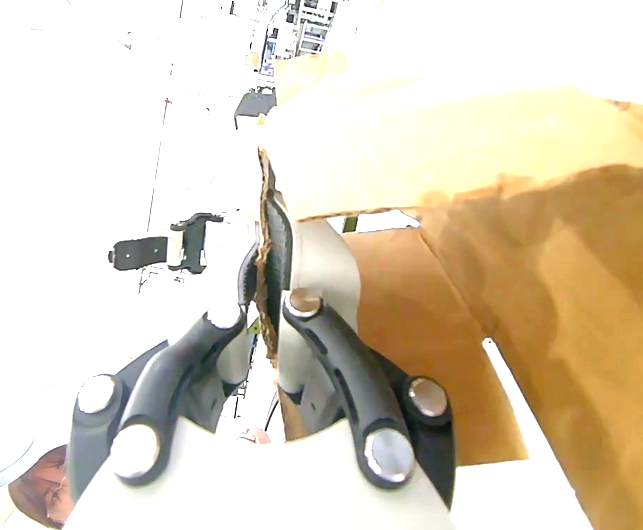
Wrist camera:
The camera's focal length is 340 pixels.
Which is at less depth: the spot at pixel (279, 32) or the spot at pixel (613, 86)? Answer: The spot at pixel (613, 86).
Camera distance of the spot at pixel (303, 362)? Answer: About 0.09 m.
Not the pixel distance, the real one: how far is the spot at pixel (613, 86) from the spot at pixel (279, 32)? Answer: About 4.63 m.
